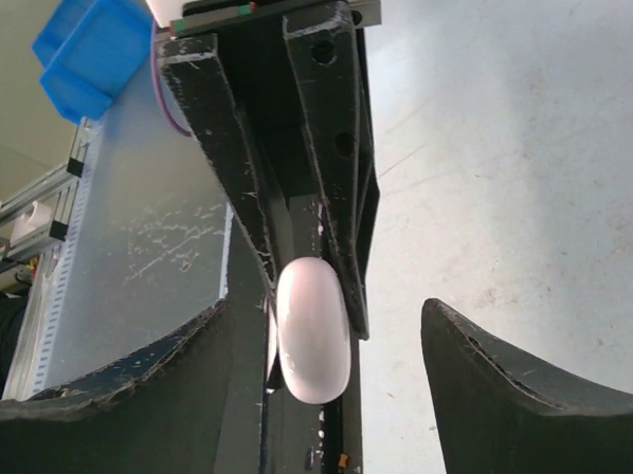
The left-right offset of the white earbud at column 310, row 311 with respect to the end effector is 0.006 m left.
